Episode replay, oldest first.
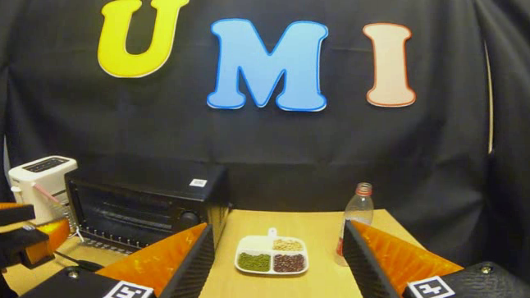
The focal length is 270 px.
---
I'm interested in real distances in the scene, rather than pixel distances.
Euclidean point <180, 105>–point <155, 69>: 0.144 m.
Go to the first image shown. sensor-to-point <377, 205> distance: 0.746 m.
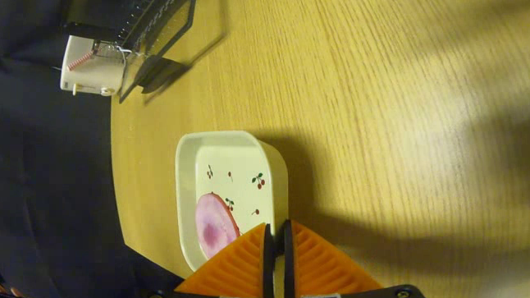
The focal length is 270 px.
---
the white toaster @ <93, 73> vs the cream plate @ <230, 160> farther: The white toaster.
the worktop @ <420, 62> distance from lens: 0.120 m.
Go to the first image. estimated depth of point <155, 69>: 0.676 m.
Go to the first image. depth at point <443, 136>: 0.686 m.
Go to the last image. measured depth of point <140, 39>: 0.365 m.
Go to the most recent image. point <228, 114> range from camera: 0.246 m.
